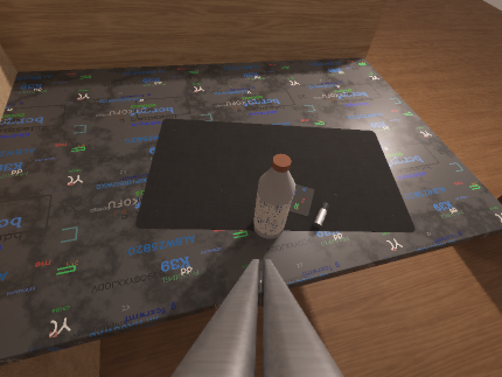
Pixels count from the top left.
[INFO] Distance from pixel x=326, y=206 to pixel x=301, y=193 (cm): 7.1
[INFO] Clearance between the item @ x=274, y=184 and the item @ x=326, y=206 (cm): 6.4
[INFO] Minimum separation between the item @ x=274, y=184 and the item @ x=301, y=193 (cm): 2.6
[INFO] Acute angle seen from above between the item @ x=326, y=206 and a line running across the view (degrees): 64
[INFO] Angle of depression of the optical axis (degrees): 49
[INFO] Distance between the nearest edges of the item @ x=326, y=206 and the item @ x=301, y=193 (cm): 1.9
